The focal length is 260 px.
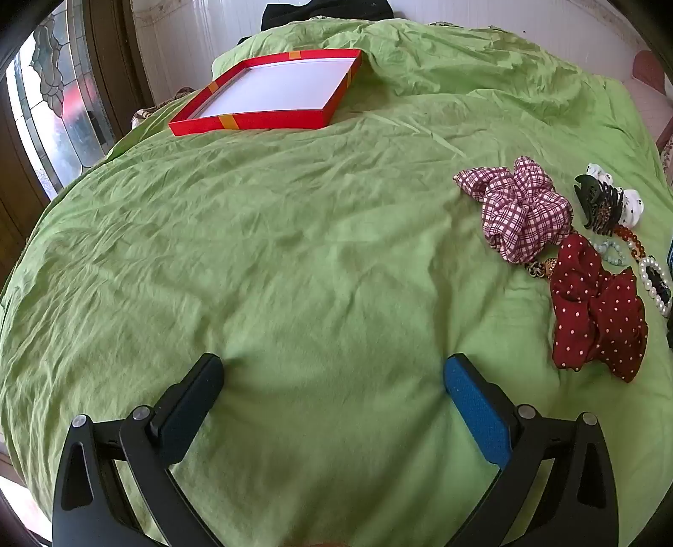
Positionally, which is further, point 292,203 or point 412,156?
point 412,156

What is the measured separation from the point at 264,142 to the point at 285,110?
0.176 ft

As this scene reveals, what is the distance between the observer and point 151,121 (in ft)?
1.152

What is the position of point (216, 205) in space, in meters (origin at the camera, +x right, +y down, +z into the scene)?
(-0.086, -0.049, 0.170)

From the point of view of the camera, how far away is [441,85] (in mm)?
346

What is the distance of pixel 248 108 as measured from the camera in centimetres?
31.3

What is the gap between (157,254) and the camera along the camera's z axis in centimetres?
13.9

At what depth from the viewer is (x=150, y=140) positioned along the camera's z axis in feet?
1.060

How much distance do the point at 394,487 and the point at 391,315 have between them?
68mm

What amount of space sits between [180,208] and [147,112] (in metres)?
0.579

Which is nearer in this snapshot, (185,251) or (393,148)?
(185,251)

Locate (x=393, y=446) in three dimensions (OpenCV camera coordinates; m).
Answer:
(0.020, 0.059, 0.073)

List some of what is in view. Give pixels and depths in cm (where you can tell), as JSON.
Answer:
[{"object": "green sheet", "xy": [294, 251], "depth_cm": 13.2}, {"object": "stained-glass door", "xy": [53, 103]}, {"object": "shallow red box", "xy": [269, 93], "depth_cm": 33.1}, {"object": "red dotted bow", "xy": [599, 311]}, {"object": "checked scrunchie", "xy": [524, 208], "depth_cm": 11.0}]

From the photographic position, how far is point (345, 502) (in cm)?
6.1

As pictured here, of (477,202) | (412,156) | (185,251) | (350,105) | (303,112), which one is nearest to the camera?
(185,251)

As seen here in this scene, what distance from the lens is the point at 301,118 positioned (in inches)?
10.34

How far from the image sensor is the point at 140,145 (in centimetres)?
31.2

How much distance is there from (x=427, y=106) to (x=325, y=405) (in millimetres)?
389
